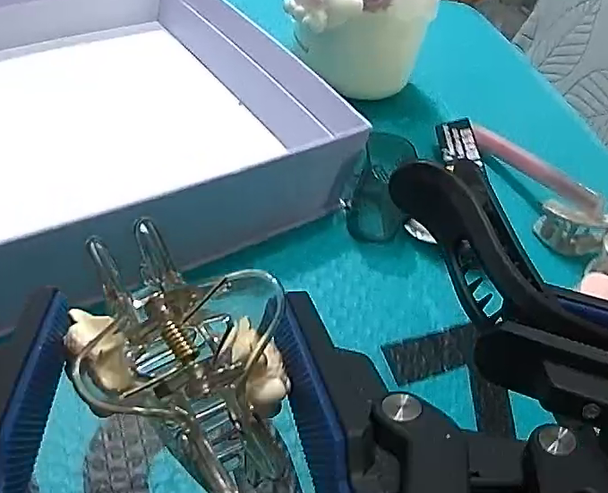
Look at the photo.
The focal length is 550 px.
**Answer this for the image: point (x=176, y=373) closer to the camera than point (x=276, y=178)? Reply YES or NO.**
YES.

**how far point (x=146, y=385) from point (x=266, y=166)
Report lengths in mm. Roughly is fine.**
148 mm.

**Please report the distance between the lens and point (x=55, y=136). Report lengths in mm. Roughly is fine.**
285 mm.

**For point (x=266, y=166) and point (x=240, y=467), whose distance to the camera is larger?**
Point (x=266, y=166).

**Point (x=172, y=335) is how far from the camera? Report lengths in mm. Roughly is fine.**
110 mm.

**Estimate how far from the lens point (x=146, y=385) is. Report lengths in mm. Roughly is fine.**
107 mm.

